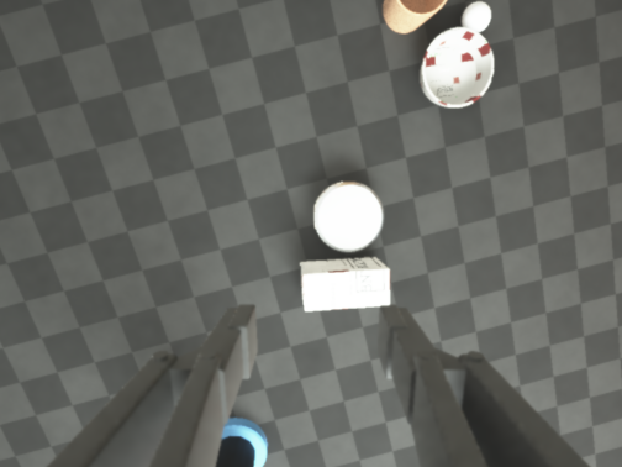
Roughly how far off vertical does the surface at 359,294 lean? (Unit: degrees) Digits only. 90
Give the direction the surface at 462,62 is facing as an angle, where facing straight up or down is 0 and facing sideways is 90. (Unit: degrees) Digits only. 0
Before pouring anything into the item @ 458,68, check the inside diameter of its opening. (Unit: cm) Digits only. 8
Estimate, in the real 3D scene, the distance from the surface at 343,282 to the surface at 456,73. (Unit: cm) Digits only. 29
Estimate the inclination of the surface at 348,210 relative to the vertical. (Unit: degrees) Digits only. 90
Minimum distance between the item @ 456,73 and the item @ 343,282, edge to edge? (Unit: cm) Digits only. 20
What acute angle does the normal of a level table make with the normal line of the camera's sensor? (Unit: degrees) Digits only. 8
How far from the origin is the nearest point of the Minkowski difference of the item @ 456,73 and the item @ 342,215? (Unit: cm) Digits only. 12
